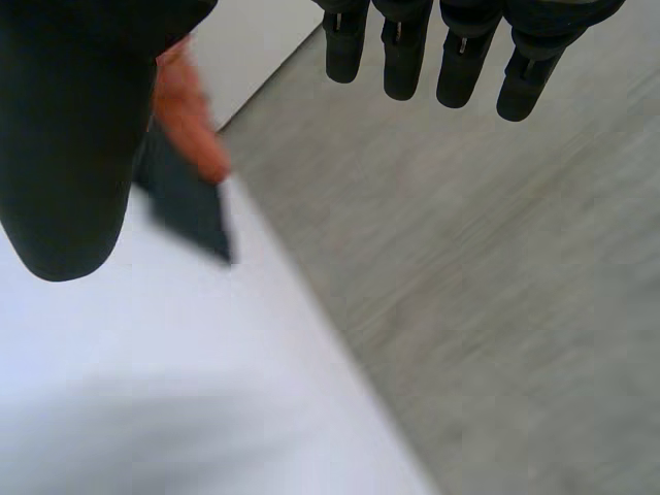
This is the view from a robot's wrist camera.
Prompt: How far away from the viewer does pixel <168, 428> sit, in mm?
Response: I'd say 311 millimetres.

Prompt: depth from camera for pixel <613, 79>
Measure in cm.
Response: Its depth is about 59.2 centimetres.

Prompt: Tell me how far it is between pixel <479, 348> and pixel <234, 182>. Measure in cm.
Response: Close to 58.7 centimetres.

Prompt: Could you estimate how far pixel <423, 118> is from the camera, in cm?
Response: Roughly 71.6 centimetres from the viewpoint.

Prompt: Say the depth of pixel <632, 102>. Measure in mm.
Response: Depth: 572 millimetres.

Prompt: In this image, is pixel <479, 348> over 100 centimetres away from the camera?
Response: no

